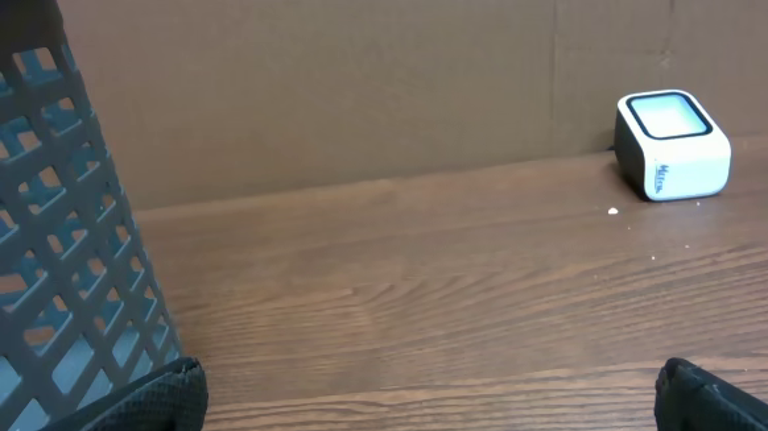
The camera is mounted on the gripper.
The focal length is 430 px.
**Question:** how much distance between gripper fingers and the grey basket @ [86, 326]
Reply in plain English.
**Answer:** About 7.4 in straight-line.

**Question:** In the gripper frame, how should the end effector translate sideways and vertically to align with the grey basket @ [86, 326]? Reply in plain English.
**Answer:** Move 6.2 in left and 2.1 in down.

